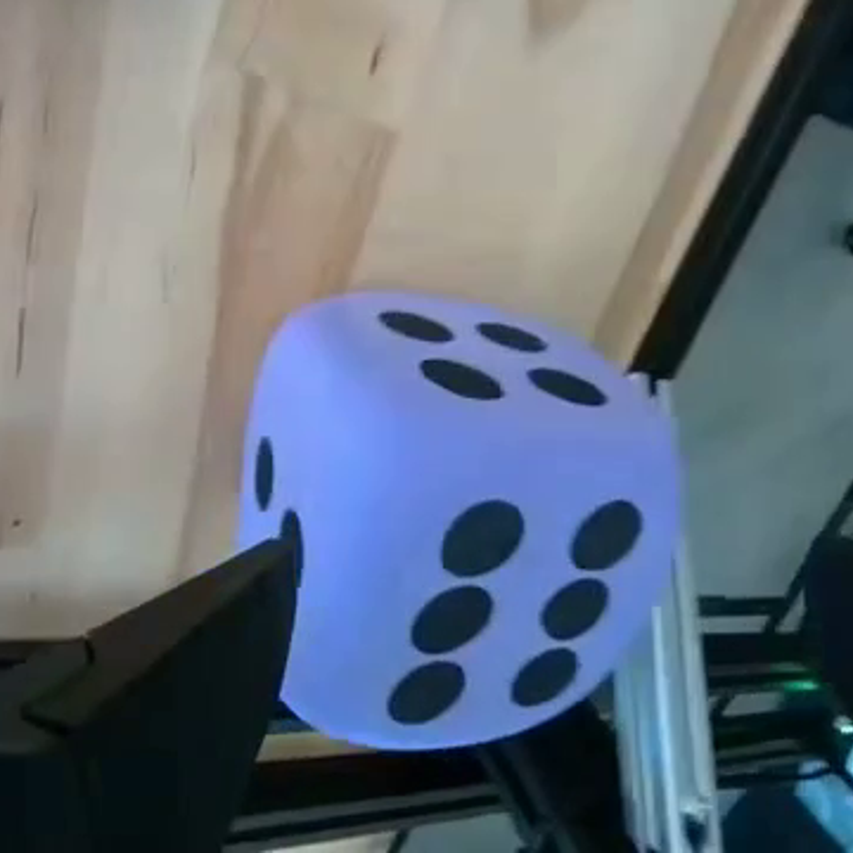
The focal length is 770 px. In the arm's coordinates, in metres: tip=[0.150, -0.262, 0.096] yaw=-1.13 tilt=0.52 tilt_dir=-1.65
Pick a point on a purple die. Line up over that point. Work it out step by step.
Purple die: at (458, 558)
Spot straight below the gripper: (480, 470)
Gap right in the picture ≈ -0.005 m
Gap up in the picture ≈ -0.018 m
Picture right, in the arm's axes = (cos(yaw), sin(yaw)) = (cos(-1.13), sin(-1.13)) = (0.427, -0.904)
Picture up, in the arm's axes = (-sin(yaw), cos(yaw)) = (0.904, 0.427)
Move = gap right * picture right + gap up * picture up = -0.005 * (0.427, -0.904) + (-0.018) * (0.904, 0.427) = (-0.018, -0.003) m
Target = tip + move = (0.150, -0.262) + (-0.018, -0.003) = (0.132, -0.265) m
Distance to move = sqrt((-0.018)^2 + (-0.003)^2) = 0.018 m
Already lined up (within 0.02 m)? 0.018 < 0.02, so yes
